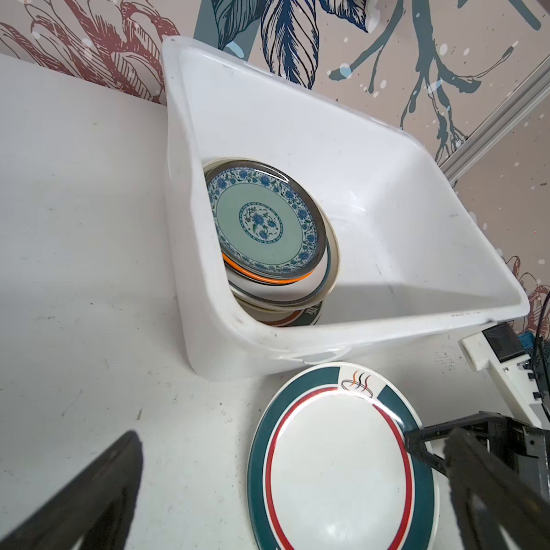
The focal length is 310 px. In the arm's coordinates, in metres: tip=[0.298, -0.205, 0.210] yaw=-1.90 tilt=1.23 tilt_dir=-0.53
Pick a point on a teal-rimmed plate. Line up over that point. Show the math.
Teal-rimmed plate: at (341, 491)
Where the gripper would land: (156, 510)
Offset right in the picture ≈ 0.165 m
Offset up in the picture ≈ 0.017 m
Picture right, in the arm's axes = (cos(yaw), sin(yaw)) = (cos(-1.90), sin(-1.90)) = (-0.323, -0.946)
Picture up, in the arm's axes = (-sin(yaw), cos(yaw)) = (0.946, -0.323)
Move = offset right × picture right + offset up × picture up = 0.165 × (-0.323, -0.946) + 0.017 × (0.946, -0.323) = (-0.037, -0.162) m
New position = tip + move = (0.298, -0.205) + (-0.037, -0.162) = (0.261, -0.367) m
Length of the move = √((-0.037)² + (-0.162)²) = 0.166 m
Lined up before moving (within 0.02 m)? 0.166 ≥ 0.02, so no
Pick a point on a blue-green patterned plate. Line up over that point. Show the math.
Blue-green patterned plate: at (268, 218)
Where the gripper would land: (156, 510)
Offset right in the picture ≈ 0.047 m
Offset up in the picture ≈ 0.256 m
Picture right, in the arm's axes = (cos(yaw), sin(yaw)) = (cos(-1.90), sin(-1.90)) = (-0.323, -0.946)
Picture up, in the arm's axes = (-sin(yaw), cos(yaw)) = (0.946, -0.323)
Move = offset right × picture right + offset up × picture up = 0.047 × (-0.323, -0.946) + 0.256 × (0.946, -0.323) = (0.227, -0.127) m
New position = tip + move = (0.298, -0.205) + (0.227, -0.127) = (0.525, -0.332) m
Length of the move = √(0.227² + (-0.127)²) = 0.260 m
Lined up before moving (within 0.02 m)? 0.260 ≥ 0.02, so no
